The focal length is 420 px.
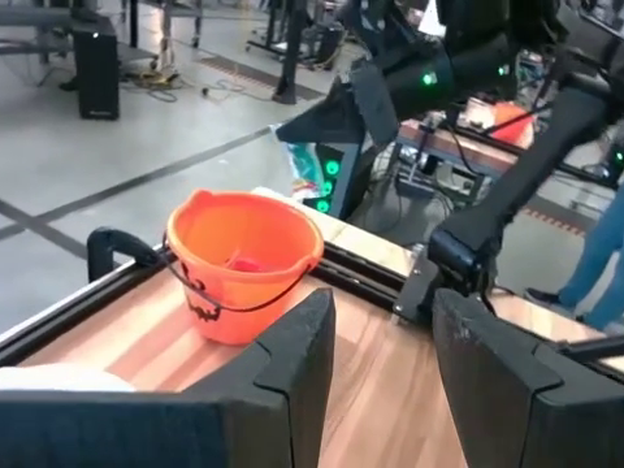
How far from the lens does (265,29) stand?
5831mm

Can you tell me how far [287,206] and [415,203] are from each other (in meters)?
2.270

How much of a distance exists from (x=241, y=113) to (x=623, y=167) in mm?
3105

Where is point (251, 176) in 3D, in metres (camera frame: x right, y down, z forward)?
(-0.394, -0.384, 2.852)

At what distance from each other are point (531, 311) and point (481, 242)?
259mm

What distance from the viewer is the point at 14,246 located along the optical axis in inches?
73.03

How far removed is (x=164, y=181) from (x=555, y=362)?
2.683m

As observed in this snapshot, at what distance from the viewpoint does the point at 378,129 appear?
298 millimetres

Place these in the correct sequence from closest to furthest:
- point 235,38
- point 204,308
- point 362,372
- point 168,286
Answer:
point 204,308
point 362,372
point 168,286
point 235,38

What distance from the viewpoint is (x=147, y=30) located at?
4.641m

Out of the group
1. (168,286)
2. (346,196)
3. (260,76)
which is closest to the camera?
(168,286)

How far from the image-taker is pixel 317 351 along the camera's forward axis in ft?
0.247

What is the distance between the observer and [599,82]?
0.479 meters

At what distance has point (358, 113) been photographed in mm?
348

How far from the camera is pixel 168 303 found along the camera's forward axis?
1.771 ft

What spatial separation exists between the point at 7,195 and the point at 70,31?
54.28 inches

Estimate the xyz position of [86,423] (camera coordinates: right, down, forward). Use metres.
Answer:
(-0.018, 0.016, 0.036)

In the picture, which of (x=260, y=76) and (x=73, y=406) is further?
(x=260, y=76)

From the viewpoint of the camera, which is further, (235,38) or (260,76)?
(235,38)

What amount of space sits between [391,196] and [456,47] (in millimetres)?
2410

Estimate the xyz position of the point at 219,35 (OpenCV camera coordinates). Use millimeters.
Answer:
(-1234, -2664, 5786)

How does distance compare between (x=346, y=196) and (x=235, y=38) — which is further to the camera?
(x=235, y=38)

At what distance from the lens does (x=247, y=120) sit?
3.741 m
